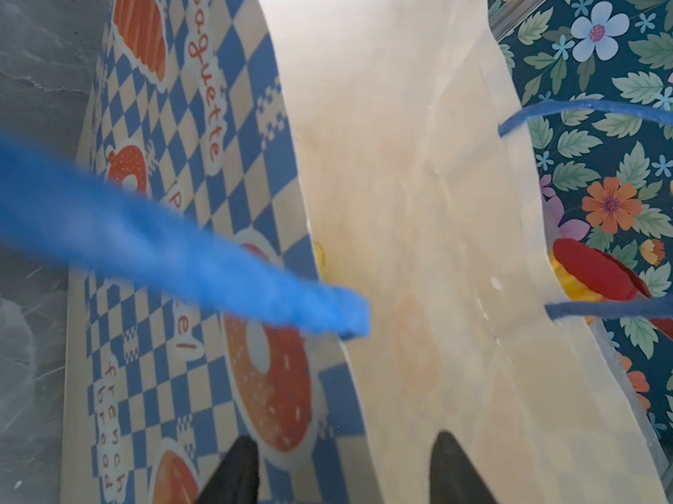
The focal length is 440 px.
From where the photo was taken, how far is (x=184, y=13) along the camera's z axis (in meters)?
0.13

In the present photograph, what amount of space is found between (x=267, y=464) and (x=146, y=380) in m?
0.08

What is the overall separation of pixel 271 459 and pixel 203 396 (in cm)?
3.7

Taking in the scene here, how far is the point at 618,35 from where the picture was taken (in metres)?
0.64

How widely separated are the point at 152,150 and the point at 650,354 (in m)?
0.80

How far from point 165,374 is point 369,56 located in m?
0.19

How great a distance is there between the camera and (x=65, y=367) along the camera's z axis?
287mm

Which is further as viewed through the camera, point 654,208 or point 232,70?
point 654,208

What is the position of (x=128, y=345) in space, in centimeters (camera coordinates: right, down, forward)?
(-8.2, 3.4, 17.8)

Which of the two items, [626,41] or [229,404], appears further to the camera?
[626,41]

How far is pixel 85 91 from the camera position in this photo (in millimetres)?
359

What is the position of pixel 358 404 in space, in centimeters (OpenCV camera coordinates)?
(0.4, 2.4, 7.8)

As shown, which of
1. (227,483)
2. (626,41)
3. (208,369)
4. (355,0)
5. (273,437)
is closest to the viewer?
(227,483)

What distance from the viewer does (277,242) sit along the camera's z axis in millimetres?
93

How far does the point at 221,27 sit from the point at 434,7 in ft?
0.47

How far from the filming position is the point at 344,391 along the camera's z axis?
0.08 metres

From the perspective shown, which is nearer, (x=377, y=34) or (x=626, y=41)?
(x=377, y=34)

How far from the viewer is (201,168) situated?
12.2 cm

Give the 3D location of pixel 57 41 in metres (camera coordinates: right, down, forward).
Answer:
(-0.238, -0.170, 0.362)

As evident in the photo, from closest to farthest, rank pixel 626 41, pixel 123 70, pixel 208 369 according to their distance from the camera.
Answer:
pixel 208 369
pixel 123 70
pixel 626 41

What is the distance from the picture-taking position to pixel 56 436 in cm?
28.2

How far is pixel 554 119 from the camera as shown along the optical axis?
737mm

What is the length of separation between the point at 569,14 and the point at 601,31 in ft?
0.21
